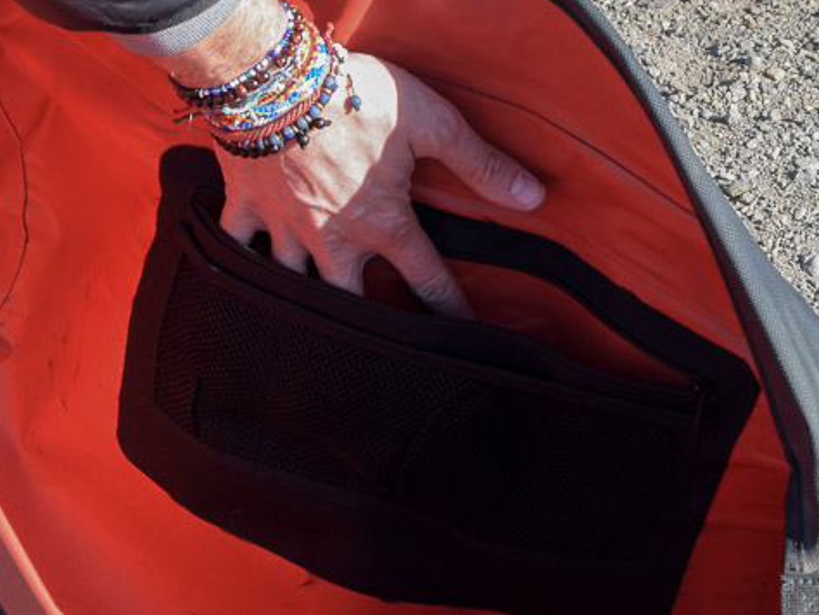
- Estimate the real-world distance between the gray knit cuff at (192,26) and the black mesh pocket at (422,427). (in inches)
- It's about 11.5in.
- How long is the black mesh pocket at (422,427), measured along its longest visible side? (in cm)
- It measures roughly 31.5cm.
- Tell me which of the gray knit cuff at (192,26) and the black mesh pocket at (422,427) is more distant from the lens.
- It's the black mesh pocket.
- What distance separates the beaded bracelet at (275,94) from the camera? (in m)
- Looks like 1.087m.
